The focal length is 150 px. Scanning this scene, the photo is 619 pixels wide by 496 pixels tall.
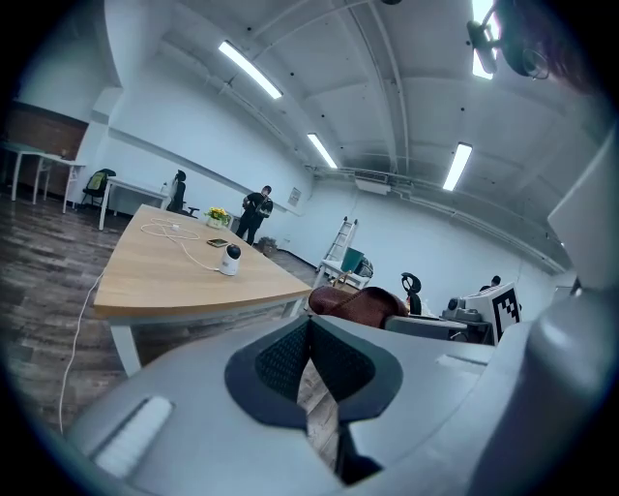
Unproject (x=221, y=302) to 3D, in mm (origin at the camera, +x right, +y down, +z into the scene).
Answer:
(-238, 159, 349)

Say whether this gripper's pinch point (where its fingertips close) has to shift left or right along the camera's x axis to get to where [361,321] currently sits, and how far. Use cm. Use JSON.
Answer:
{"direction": "right", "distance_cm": 5.2}

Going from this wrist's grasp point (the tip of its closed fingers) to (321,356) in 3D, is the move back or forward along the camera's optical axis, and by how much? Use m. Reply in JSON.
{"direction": "back", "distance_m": 0.020}

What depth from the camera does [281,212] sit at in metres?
4.601

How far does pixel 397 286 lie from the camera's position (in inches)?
127.45

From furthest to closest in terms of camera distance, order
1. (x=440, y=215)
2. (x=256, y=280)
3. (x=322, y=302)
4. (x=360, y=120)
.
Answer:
(x=440, y=215)
(x=360, y=120)
(x=256, y=280)
(x=322, y=302)

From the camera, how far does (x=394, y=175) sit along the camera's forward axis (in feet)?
9.480

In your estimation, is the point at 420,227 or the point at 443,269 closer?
the point at 443,269

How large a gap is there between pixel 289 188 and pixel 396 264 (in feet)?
12.418

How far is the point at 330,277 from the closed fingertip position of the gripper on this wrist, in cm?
398.4

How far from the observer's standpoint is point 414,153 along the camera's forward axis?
2465mm

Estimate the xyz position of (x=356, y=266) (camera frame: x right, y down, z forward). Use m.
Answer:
(0.565, 0.262, 1.663)

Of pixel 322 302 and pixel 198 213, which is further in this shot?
pixel 198 213

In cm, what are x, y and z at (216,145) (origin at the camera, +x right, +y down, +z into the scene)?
(-195.8, -210.1, 245.3)

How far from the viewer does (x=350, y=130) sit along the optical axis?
2662mm

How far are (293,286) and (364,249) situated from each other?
355.2 cm

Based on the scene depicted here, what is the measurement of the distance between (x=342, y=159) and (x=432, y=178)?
2491mm

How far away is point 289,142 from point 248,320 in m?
4.046

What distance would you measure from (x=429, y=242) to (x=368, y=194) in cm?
216.3

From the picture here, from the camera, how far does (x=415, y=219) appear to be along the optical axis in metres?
3.273

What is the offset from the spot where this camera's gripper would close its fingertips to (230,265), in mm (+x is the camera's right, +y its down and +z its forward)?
(-300, 27, 399)

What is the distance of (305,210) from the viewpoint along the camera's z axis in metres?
5.177

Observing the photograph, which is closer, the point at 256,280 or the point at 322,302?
the point at 322,302

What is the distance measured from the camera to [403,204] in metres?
3.485

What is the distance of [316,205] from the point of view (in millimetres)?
4957

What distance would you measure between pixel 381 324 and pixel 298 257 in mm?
4868

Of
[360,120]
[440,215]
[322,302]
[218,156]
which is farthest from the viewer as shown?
[440,215]
